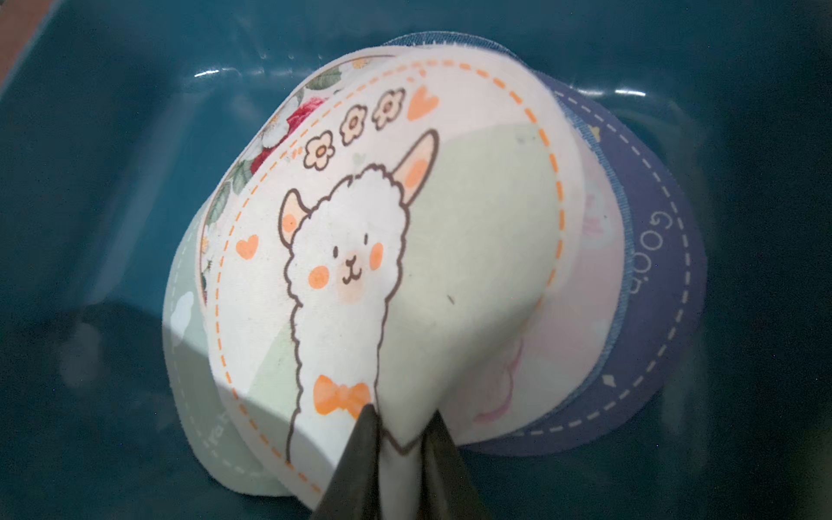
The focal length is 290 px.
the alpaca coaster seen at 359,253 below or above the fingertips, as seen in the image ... Above.
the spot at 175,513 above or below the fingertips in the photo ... Below.
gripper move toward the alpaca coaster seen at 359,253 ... Left 0.018 metres, up 0.039 metres, forward 0.038 metres.
